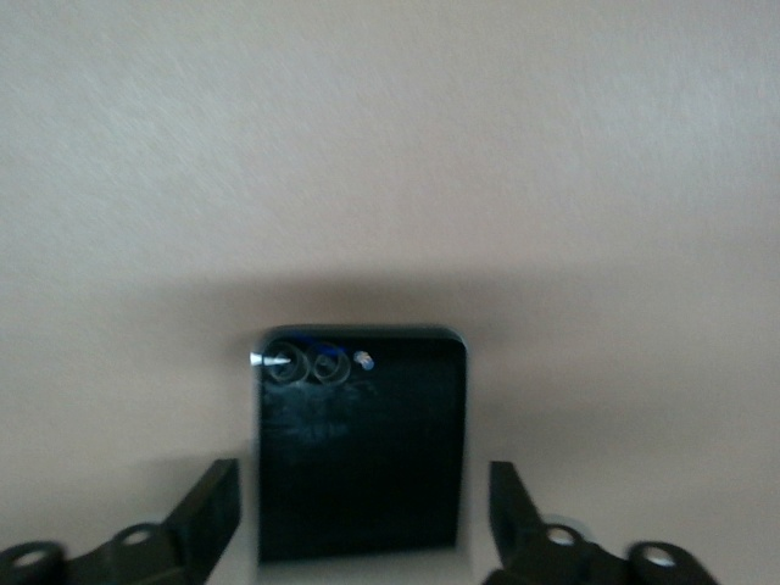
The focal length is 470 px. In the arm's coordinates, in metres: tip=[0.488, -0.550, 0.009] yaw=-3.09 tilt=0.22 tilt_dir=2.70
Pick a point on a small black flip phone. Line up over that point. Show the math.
Small black flip phone: at (361, 445)
Spot straight below the gripper: (364, 476)
Offset right in the picture ≈ -0.001 m
Offset up in the picture ≈ 0.016 m
Picture right, in the arm's axes = (cos(yaw), sin(yaw)) = (cos(-3.09), sin(-3.09)) = (-0.999, -0.052)
Picture up, in the arm's axes = (-sin(yaw), cos(yaw)) = (0.052, -0.999)
Move = offset right · picture right + offset up · picture up = -0.001 · (-0.999, -0.052) + 0.016 · (0.052, -0.999) = (0.002, -0.016) m
Target = tip + move = (0.488, -0.550) + (0.002, -0.016) = (0.490, -0.566) m
Distance to move = √(0.002² + (-0.016)²) = 0.016 m
Lined up to begin with (within 0.02 m)? 0.016 < 0.02, so yes
